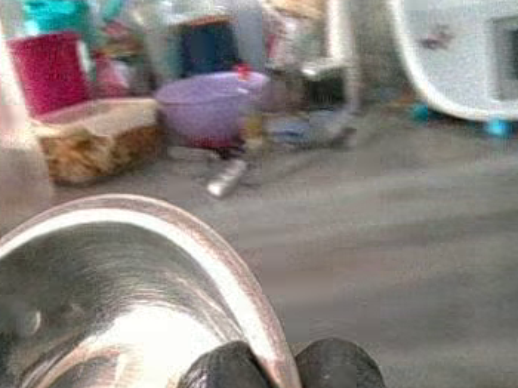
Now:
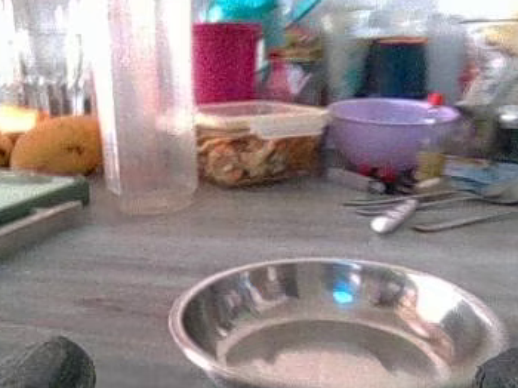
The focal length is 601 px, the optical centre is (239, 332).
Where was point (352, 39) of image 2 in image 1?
[164, 27]
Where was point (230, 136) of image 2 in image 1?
[73, 141]
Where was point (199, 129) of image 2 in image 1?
[43, 140]
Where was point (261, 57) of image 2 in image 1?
[85, 59]
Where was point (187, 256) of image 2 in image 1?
hidden
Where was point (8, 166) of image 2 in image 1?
out of view
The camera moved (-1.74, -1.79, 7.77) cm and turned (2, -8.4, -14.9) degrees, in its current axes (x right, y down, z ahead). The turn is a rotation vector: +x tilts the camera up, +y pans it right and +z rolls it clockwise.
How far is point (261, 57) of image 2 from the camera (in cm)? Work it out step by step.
Same point in image 1: (85, 59)
Lens distortion: small
Without the rotation = (85, 59) rotated by (-2, 8.4, 14.9) degrees = (246, 70)
Parallax in x = 246 − 261 = -15 px
Pixels from centre = 246 − 239 = 7 px
Depth = (focal length × move right − pixels from centre × move ahead) / parallax = (601 × (-1.74) − 7 × 7.77) / (-15) = (-1045.74 − 54.39) / (-15) = -1100.13 / (-15) = 73.3 cm
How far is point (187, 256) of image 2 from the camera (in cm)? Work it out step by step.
Same point in image 1: hidden, so can't triangulate
Depth ≈ 38.1 cm
